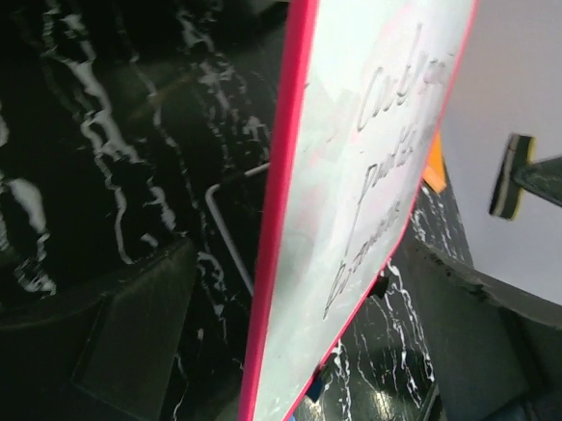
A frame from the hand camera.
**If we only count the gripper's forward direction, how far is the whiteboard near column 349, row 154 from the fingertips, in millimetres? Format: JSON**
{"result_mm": 41}

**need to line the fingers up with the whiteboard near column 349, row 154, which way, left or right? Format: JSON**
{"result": "right"}

